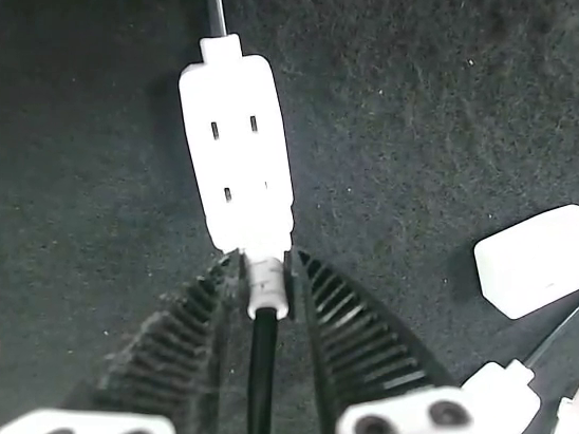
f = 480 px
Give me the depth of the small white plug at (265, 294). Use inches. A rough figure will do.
5 in
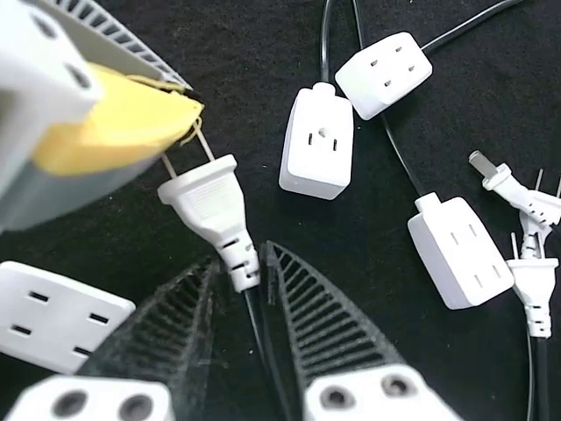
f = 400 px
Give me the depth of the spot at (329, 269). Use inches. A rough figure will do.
7 in
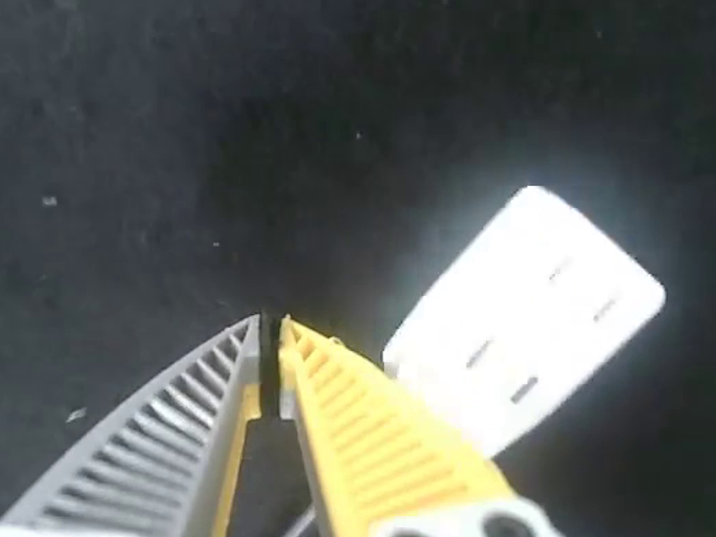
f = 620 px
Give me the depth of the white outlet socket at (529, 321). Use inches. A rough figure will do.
5 in
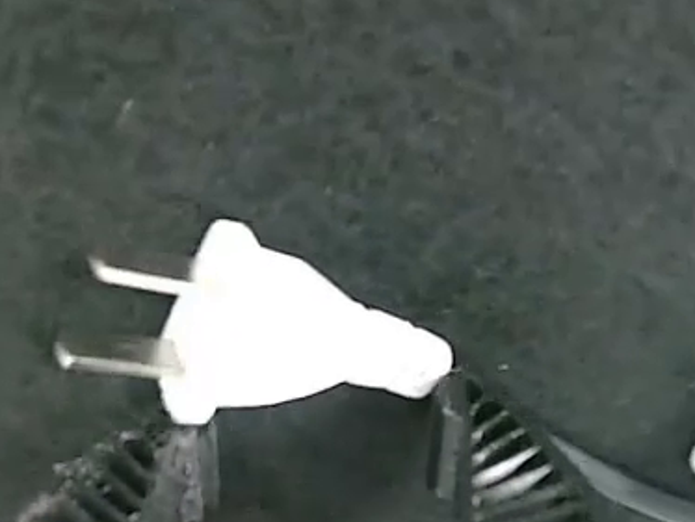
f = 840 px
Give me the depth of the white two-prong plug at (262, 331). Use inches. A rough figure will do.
4 in
